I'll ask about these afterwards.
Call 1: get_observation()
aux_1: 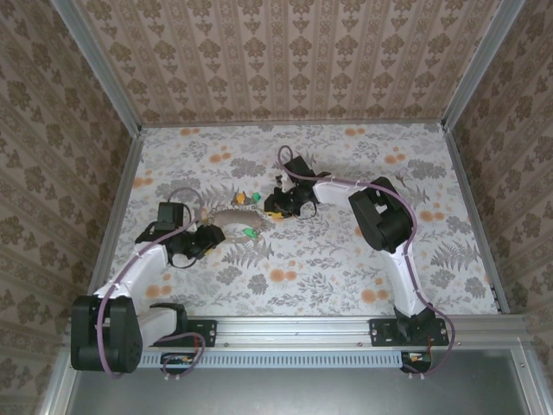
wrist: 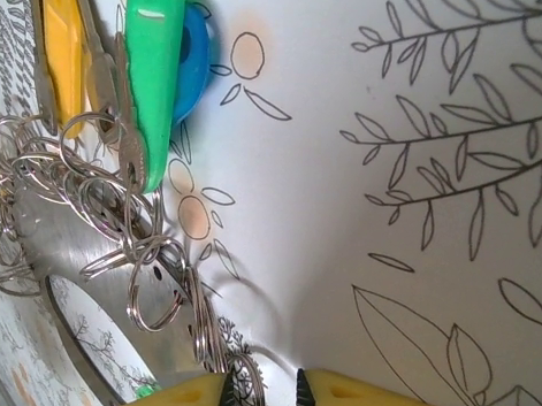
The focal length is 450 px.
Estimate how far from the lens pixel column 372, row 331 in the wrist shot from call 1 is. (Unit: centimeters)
7.6 centimetres
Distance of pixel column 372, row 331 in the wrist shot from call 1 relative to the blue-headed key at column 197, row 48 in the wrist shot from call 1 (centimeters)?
5.9 centimetres
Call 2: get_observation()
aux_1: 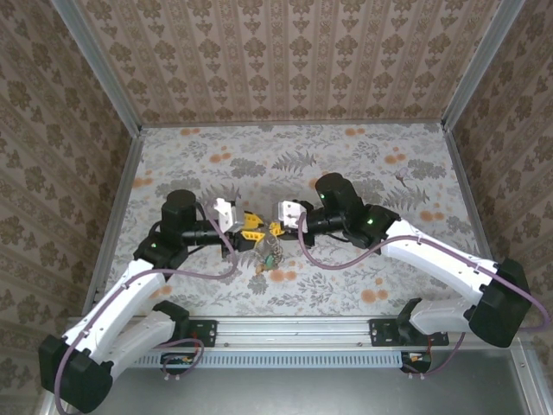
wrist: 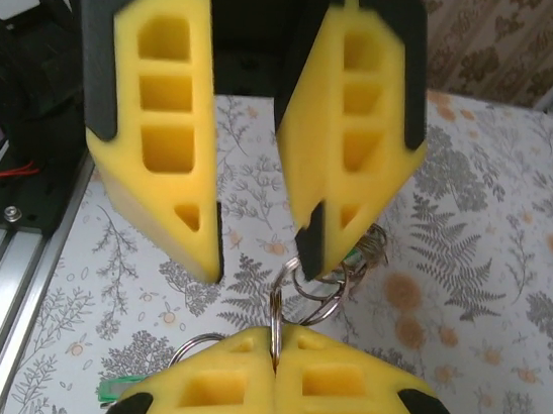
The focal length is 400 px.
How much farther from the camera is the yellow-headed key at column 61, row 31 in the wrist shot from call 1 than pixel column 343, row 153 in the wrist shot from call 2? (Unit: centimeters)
2.8 centimetres
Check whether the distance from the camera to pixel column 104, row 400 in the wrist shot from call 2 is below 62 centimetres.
yep
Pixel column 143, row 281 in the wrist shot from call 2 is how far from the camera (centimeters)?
34.3 centimetres
